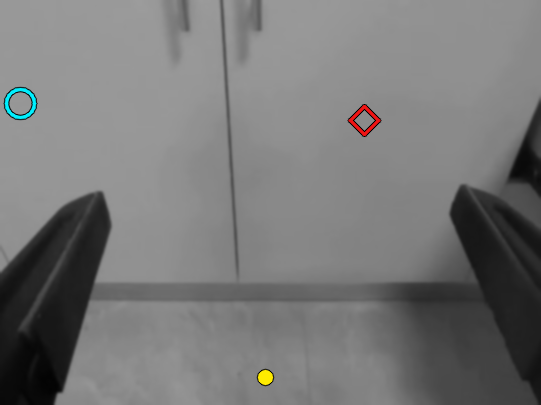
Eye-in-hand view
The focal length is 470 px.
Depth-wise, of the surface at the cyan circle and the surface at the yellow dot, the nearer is the surface at the cyan circle.
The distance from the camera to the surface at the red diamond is 62 cm.
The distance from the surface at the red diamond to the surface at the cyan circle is 45 cm.
